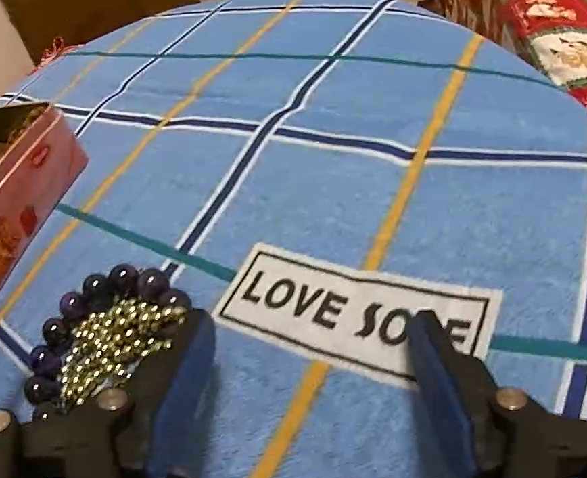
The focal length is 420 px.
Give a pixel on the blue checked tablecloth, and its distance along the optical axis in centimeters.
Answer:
(320, 157), 18.7 centimeters

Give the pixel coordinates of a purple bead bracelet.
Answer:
[115,282]

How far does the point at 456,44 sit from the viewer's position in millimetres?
222

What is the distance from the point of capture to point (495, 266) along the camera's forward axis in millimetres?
125

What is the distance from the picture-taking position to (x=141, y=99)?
0.267 meters

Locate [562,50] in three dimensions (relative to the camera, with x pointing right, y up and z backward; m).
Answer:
(0.204, 0.140, -0.241)

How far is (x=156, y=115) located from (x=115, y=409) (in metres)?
0.214

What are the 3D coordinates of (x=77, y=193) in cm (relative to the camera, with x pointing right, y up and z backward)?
(-12.9, 2.5, -22.2)

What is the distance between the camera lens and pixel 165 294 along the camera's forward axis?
154 mm

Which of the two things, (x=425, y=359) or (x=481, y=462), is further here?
(x=425, y=359)

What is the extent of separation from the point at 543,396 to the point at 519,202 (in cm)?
7.1

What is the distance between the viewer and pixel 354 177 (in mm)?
174

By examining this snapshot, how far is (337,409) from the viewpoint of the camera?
4.69 inches

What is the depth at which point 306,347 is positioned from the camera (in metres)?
0.136

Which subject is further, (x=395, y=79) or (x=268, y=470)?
(x=395, y=79)

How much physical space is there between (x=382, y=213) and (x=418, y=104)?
0.071 m

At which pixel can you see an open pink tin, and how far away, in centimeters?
(7,211), 19.2 centimeters

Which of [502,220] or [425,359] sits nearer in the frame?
[425,359]

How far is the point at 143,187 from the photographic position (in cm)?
20.9

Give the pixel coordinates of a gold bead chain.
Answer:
[115, 338]

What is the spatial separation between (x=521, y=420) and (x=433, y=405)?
0.087ft
